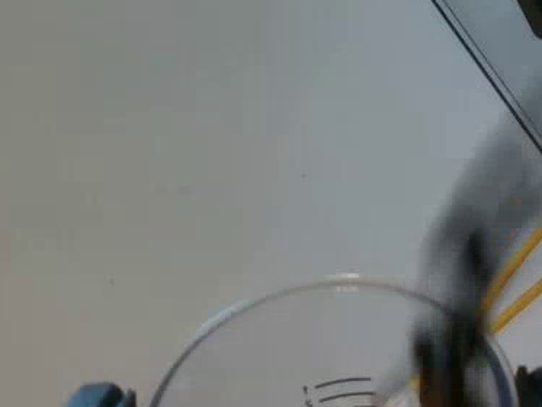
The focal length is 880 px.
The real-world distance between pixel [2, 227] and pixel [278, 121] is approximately 263 mm.
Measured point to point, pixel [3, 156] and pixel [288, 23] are 280 mm apart.
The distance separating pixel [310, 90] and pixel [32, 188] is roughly 266 mm.
